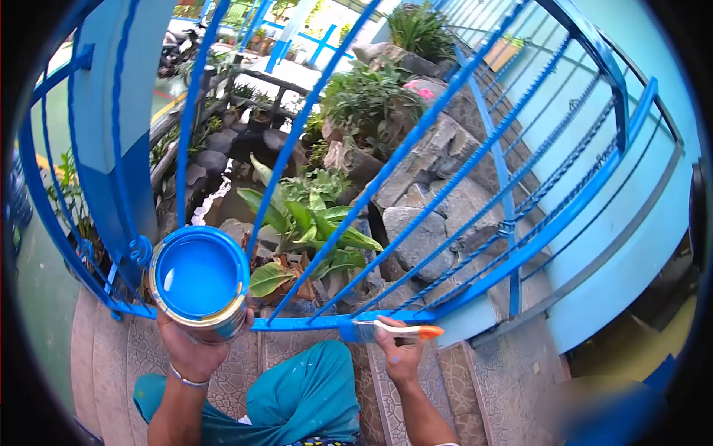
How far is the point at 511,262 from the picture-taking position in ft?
2.11

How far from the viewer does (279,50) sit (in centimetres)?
784.0

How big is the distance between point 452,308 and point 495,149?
2.183 ft

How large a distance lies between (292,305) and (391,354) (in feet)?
1.94

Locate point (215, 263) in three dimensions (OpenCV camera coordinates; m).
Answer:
(-0.144, 0.048, 0.193)

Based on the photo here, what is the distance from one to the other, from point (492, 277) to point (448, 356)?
1.155 feet

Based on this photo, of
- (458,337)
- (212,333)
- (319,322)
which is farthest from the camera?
(458,337)

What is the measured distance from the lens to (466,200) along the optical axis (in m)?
0.80

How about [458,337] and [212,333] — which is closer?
[212,333]

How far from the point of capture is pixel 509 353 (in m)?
0.77

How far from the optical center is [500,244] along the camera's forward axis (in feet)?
2.83

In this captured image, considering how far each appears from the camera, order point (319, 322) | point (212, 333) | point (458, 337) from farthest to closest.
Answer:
point (458, 337)
point (319, 322)
point (212, 333)

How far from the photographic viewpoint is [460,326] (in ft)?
2.39

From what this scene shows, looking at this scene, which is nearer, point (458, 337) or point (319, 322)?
point (319, 322)

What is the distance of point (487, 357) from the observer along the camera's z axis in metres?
0.68

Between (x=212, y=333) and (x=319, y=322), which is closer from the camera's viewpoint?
(x=212, y=333)

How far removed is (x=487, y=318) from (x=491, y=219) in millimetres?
356

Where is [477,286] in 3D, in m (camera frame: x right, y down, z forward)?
(0.414, 0.249, 0.699)

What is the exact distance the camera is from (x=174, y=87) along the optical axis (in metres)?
3.15

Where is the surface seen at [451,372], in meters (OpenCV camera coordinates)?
(0.352, 0.595, 0.664)

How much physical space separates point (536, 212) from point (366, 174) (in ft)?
3.93

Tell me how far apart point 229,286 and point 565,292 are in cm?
84.0

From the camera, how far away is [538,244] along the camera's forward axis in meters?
0.58
